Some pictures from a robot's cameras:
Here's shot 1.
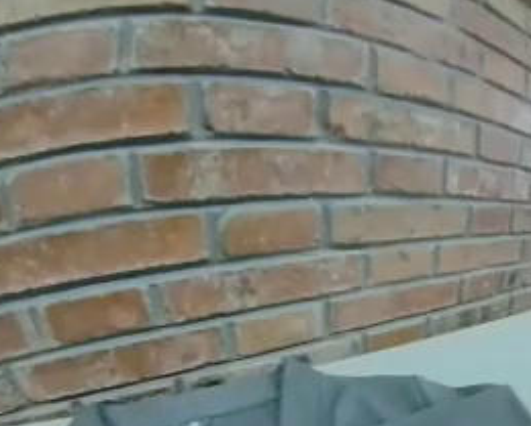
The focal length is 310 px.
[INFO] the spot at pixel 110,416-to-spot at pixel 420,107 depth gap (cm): 11.6
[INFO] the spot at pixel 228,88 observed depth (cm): 30.5
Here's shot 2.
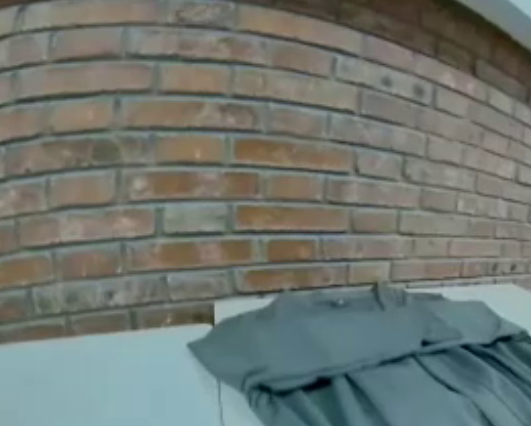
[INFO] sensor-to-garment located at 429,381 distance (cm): 25.2
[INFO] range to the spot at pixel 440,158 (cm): 67.0
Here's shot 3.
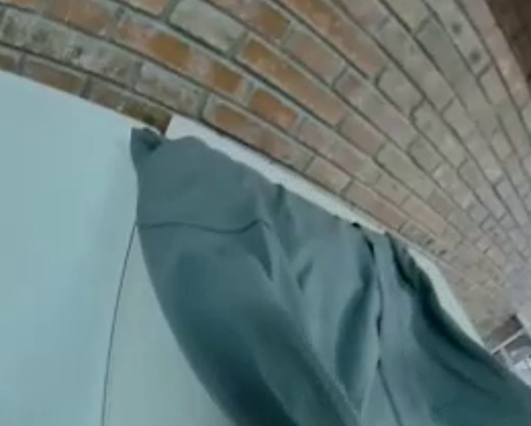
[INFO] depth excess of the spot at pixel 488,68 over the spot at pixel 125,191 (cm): 24.7
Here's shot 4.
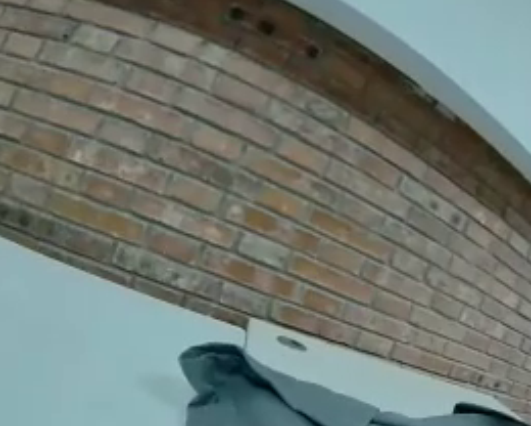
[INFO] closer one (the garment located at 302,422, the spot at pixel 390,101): garment located at 302,422
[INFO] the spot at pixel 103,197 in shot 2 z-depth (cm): 52.9
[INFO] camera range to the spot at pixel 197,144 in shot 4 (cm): 70.6
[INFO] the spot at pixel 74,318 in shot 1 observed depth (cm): 28.4
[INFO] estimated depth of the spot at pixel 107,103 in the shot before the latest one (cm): 54.9
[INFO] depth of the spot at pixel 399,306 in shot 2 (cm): 50.1
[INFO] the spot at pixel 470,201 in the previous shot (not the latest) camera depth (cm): 83.9
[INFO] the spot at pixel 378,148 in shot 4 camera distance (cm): 74.2
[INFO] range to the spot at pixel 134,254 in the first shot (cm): 29.6
